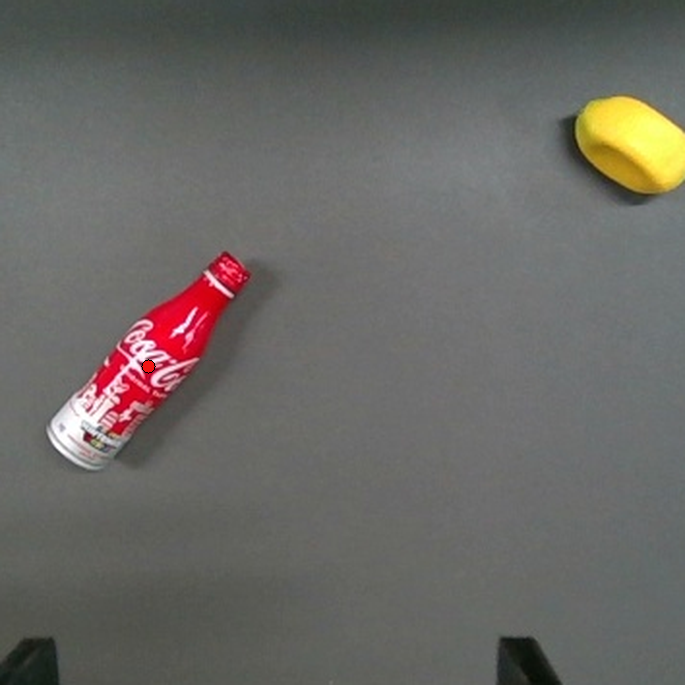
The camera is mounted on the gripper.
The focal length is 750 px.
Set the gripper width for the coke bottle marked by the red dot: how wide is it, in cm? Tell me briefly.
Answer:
Around 5.1 cm across.
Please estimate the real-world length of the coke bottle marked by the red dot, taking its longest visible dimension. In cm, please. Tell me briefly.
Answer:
Approximately 18.8 cm.
